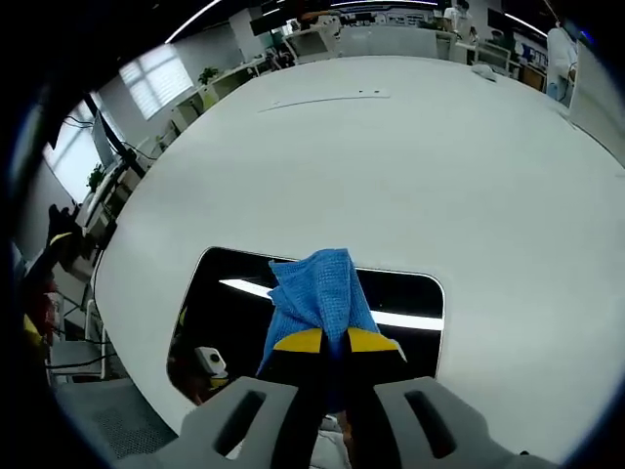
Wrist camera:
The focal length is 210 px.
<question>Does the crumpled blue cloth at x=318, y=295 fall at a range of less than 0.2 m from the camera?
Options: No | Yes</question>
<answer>Yes</answer>
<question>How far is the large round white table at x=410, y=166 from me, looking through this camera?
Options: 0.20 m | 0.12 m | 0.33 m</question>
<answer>0.20 m</answer>
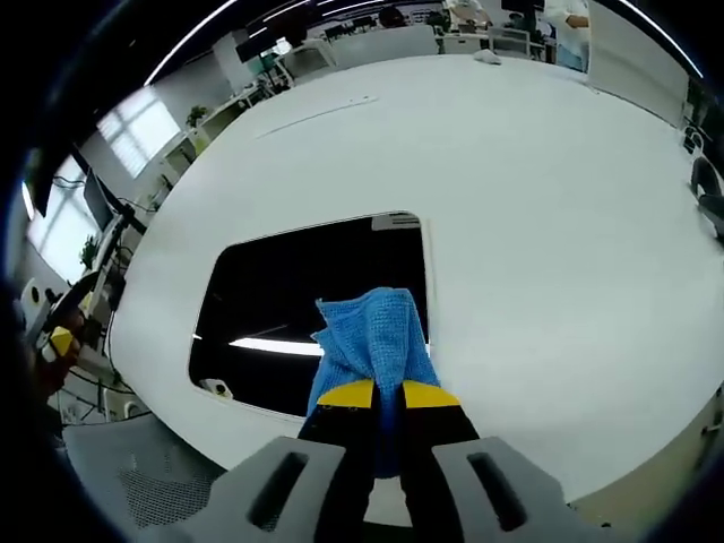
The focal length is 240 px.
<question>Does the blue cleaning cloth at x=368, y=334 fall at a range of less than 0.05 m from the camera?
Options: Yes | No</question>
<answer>No</answer>
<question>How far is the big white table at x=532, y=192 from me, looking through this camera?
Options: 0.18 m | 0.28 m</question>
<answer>0.18 m</answer>
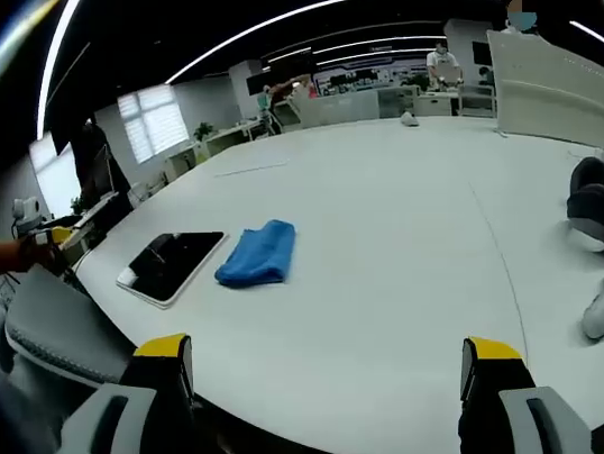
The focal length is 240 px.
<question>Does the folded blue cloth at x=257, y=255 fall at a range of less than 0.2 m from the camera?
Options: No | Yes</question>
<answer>No</answer>
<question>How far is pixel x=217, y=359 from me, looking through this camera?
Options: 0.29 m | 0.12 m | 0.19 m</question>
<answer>0.19 m</answer>
